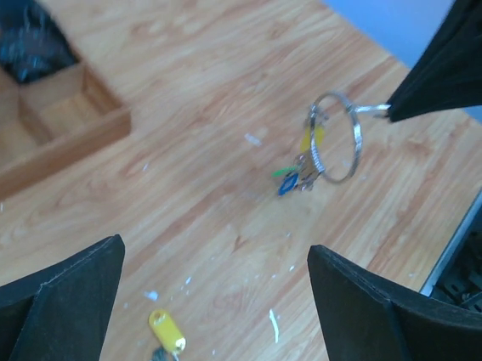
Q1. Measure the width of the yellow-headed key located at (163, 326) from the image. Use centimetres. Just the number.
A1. 2.2

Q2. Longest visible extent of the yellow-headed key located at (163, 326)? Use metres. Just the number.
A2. 0.048

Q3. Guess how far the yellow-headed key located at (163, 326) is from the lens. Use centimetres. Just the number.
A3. 33.9

